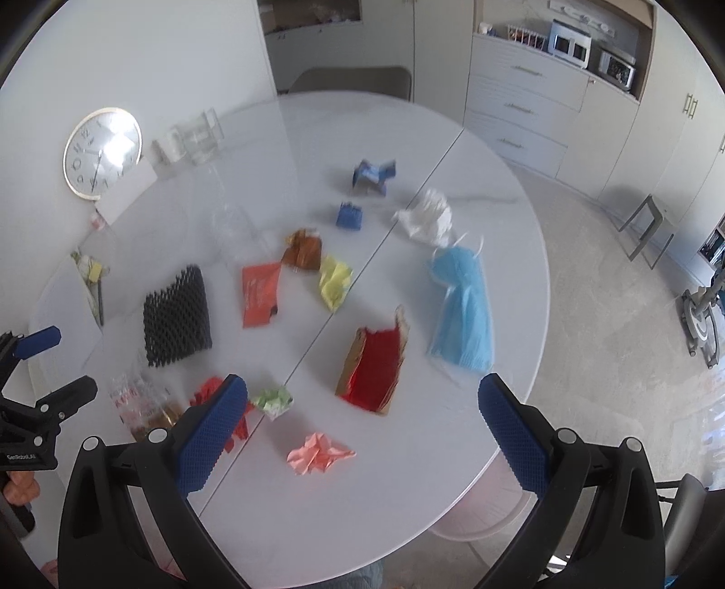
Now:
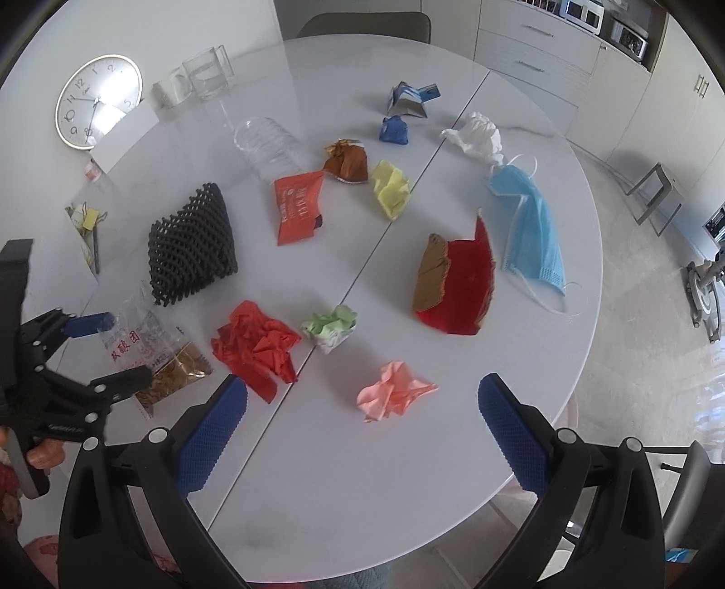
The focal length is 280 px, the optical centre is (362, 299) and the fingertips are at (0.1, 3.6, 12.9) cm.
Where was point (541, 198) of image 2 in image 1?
[470, 286]
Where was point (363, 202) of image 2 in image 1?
[313, 291]
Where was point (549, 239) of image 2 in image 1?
[473, 327]
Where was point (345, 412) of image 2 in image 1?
[284, 465]
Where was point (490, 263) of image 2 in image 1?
[396, 361]
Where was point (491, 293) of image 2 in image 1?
[395, 386]
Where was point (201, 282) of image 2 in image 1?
[183, 354]
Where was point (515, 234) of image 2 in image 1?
[444, 320]
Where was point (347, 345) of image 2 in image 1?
[288, 415]
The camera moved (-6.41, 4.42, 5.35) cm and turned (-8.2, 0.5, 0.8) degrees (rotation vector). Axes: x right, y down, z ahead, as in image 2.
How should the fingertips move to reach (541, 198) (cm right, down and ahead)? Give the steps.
In image 1: (470, 286)
Lens distortion: too large to triangulate
Estimated depth: about 21.4 cm
Right of the camera: about 17.1 cm
Down from the camera: about -9.6 cm
From the fingertips = (right, down, depth) - fingertips = (17.1, -9.6, 21.4) - (0.1, 3.6, 12.9) = (17.0, -13.2, 8.5) cm
Would the fingertips close on that exact spot? no
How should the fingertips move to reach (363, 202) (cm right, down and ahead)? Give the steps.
In image 1: (313, 291)
Lens distortion: small
Corrected for the turn = (313, 291) rotated by (8.2, -0.5, -0.8) degrees = (309, 251)
Disparity in x = 309 - 363 = -54 px
Pixels from centre = 309 - 362 = -53 px
Depth = (focal length * move right - pixels from centre * move ahead) / disparity = (280 * (-6.41) - (-53) * 5.35) / (-54) = (-1794.8 - (-283.55)) / (-54) = -1511.25 / (-54) = 28.0 cm
Right of the camera: about 0.1 cm
Down from the camera: about -10.1 cm
From the fingertips = (right, down, depth) - fingertips = (0.1, -10.1, 28.0) - (0.1, 3.6, 12.9) = (0.0, -13.7, 15.1) cm
Would the fingertips close on that exact spot? no
